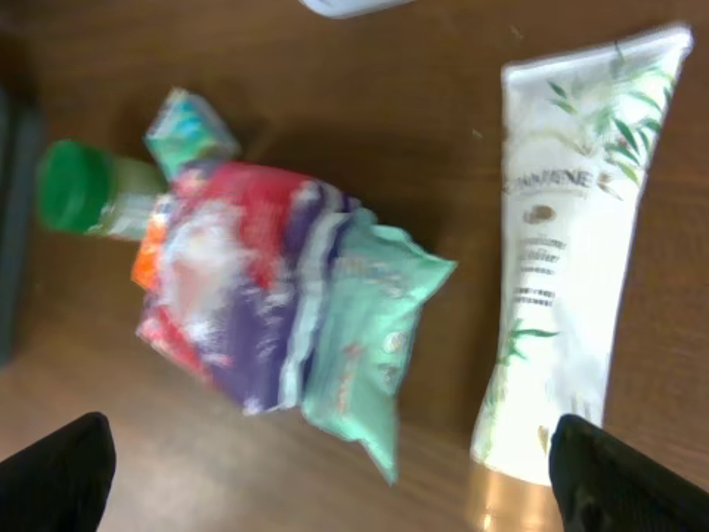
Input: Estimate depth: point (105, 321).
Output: 438 millimetres
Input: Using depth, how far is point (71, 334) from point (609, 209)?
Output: 484 millimetres
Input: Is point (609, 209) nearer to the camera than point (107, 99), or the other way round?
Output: Point (609, 209)
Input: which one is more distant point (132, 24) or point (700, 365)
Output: Point (132, 24)
